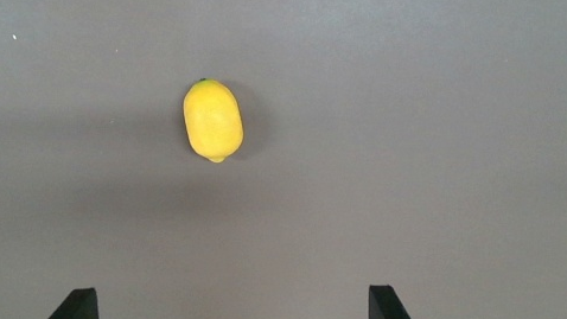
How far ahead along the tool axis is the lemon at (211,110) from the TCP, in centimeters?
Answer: Approx. 32.0 cm.
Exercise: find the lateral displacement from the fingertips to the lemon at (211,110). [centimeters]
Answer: 4.0 cm left, roughly.
